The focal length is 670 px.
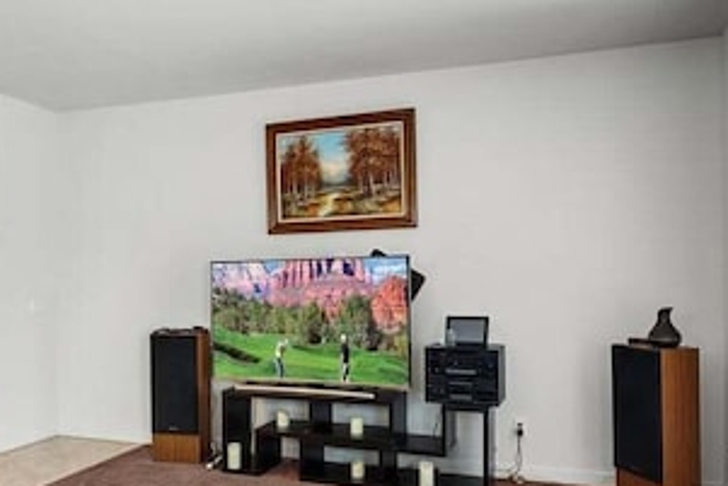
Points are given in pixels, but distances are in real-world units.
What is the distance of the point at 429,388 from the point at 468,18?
2.00 meters

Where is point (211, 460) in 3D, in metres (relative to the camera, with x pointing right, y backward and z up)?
(-1.03, -4.34, -1.47)

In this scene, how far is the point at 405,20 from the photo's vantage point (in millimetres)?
3472

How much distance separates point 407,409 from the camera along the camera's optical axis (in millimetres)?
4160

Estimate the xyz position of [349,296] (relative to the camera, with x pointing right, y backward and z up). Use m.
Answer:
(-0.10, -4.04, -0.33)

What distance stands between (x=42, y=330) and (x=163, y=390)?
4.01 ft

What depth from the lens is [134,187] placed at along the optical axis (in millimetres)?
4906

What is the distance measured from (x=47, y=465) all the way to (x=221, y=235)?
1.91 m

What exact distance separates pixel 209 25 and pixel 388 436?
2.50 meters

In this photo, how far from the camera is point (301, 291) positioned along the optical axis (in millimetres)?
4151

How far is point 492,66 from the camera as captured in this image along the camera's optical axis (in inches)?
167

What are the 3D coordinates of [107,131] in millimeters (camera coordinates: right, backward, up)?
(-1958, -4992, 833)

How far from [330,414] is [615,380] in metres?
1.72

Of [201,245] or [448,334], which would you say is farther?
[201,245]

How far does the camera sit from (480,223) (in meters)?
4.20

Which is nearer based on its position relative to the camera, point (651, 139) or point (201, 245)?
point (651, 139)

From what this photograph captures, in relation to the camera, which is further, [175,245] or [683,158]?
[175,245]

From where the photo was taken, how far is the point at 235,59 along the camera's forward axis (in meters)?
3.98

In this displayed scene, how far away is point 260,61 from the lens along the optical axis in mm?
4038

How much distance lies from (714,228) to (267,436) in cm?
290

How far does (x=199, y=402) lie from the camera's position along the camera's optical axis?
14.1 feet
